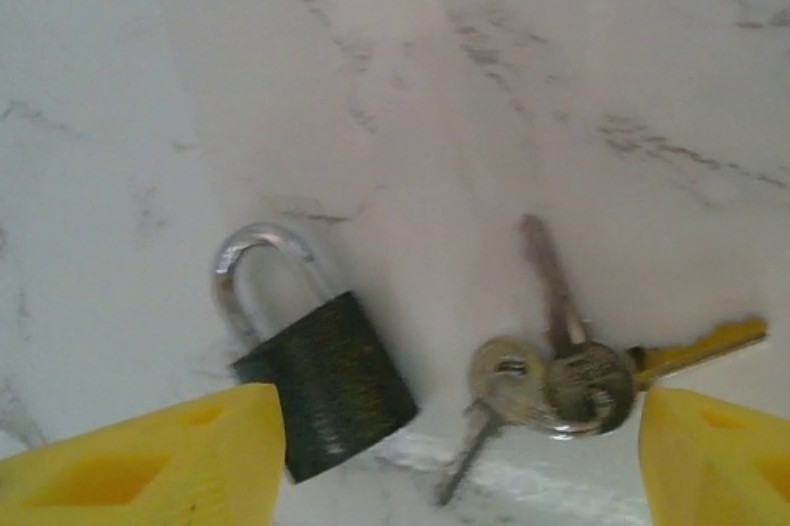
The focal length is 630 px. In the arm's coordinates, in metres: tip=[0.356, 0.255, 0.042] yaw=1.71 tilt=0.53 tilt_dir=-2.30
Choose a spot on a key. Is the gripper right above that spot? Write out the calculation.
Key: at (590, 382)
Going straight down, the gripper lands at: (512, 365)
Gap right in the image ~ 0.015 m
Gap up in the image ~ -0.001 m
Image right, in the arm's axes = (cos(yaw), sin(yaw)) = (cos(1.71), sin(1.71)) = (-0.139, 0.990)
Image up, in the arm's axes = (-sin(yaw), cos(yaw)) = (-0.990, -0.139)
Move = gap right * image right + gap up * image up = 0.015 * (-0.139, 0.990) + (-0.001) * (-0.990, -0.139) = (-0.001, 0.015) m
New position = tip + move = (0.356, 0.255) + (-0.001, 0.015) = (0.355, 0.270) m
Distance to move = sqrt((-0.001)**2 + 0.015**2) = 0.015 m
Lined up (within 0.02 m)? 0.015 < 0.02, so yes
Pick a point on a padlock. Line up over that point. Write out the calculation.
Padlock: at (346, 398)
Going straight down, the gripper lands at: (512, 365)
Gap right in the image ~ -0.030 m
Gap up in the image ~ -0.007 m
Image right, in the arm's axes = (cos(yaw), sin(yaw)) = (cos(1.71), sin(1.71)) = (-0.139, 0.990)
Image up, in the arm's axes = (-sin(yaw), cos(yaw)) = (-0.990, -0.139)
Move = gap right * image right + gap up * image up = -0.030 * (-0.139, 0.990) + (-0.007) * (-0.990, -0.139) = (0.011, -0.029) m
New position = tip + move = (0.356, 0.255) + (0.011, -0.029) = (0.367, 0.226) m
Distance to move = sqrt(0.011**2 + (-0.029)**2) = 0.031 m
Lined up to begin with (within 0.02 m)? 0.031 >= 0.02, so no
